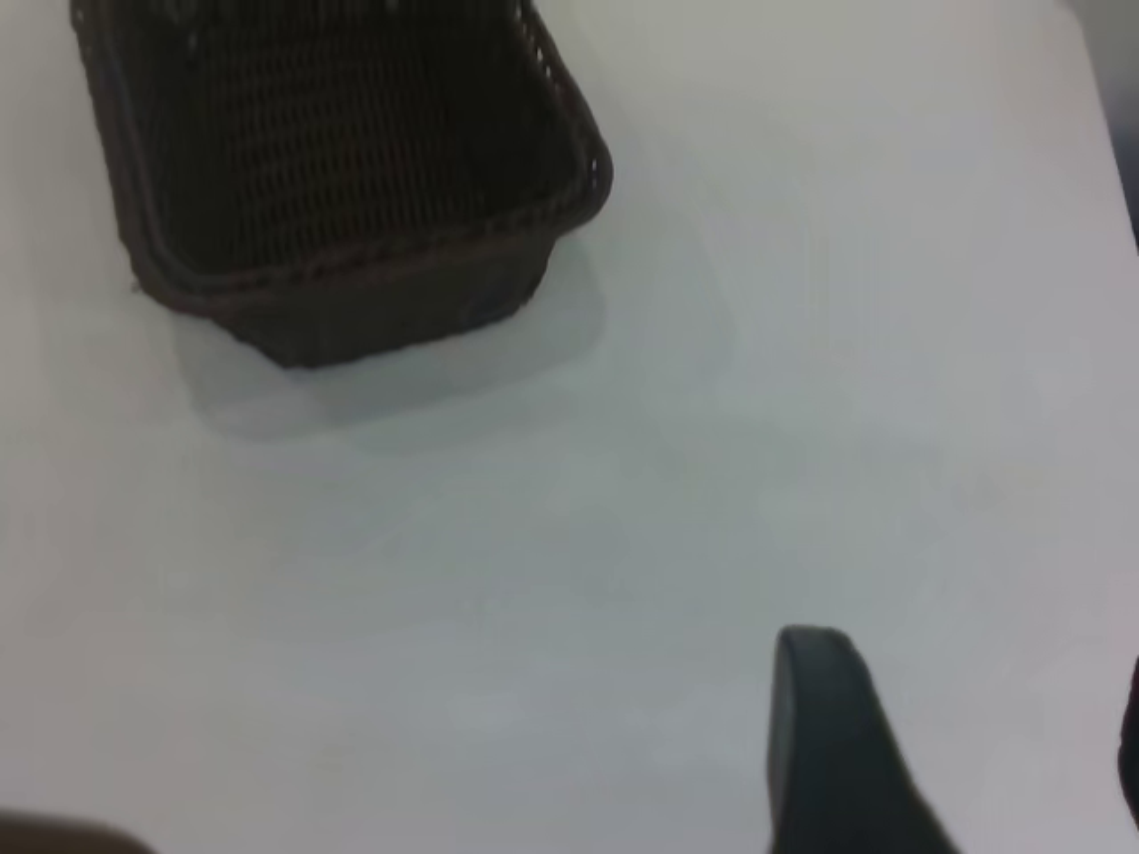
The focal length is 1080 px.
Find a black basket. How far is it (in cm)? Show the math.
Location: (355, 287)
Edges: (111, 184), (611, 184)
Size in pixels = 611 − 111 = 500 px
Real size ≈ 19.7 cm
Distance = focal length × real size ÷ size in pixels = 1080 × 19.7 ÷ 500 = 42.6 cm
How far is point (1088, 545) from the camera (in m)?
0.502
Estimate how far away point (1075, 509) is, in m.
0.511
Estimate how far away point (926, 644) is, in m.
0.470
